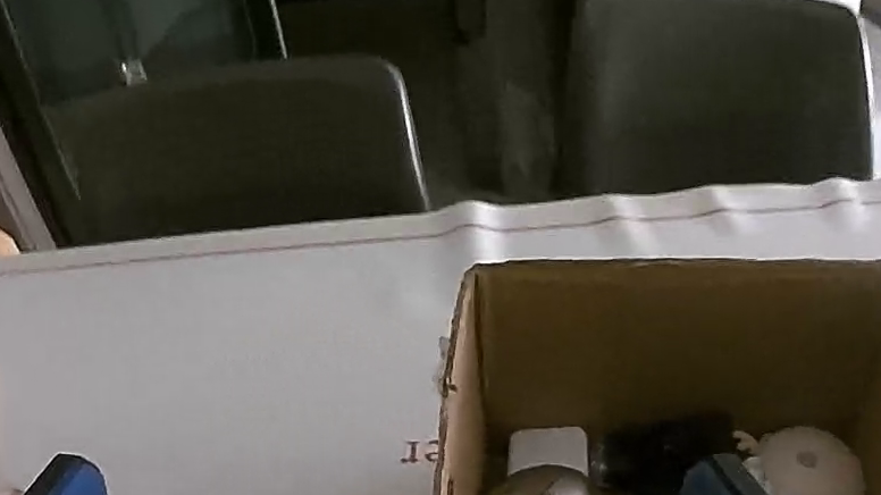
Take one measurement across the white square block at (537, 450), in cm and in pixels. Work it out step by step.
Real span ≈ 4.4 cm
Endpoints: (507, 451), (587, 449)
Span in the image = √((587 − 507)² + (451 − 449)²) = 80 px
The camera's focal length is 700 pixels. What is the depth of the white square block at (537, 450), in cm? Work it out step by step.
Distance = focal length × real span ÷ span in the image = 700 × 4.4 ÷ 80 = 38.5 cm
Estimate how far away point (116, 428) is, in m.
0.479
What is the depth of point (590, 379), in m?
0.356
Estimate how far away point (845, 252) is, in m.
0.506
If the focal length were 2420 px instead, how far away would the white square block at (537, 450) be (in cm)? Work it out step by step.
Distance = focal length × real span ÷ span in the image = 2420 × 4.4 ÷ 80 = 133.1 cm
